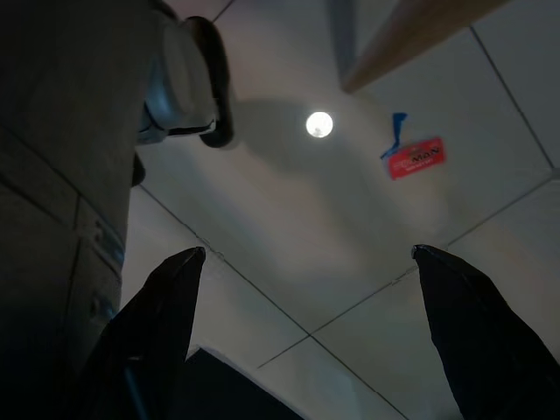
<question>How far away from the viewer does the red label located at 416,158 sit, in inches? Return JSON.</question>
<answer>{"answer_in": 23.5}</answer>
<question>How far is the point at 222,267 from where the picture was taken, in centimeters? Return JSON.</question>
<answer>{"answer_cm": 66.7}</answer>
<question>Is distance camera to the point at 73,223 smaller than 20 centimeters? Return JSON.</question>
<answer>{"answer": true}</answer>
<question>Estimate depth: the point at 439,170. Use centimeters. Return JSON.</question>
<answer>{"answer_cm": 60.3}</answer>
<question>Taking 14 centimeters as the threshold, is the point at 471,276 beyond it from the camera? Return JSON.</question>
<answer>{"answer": false}</answer>
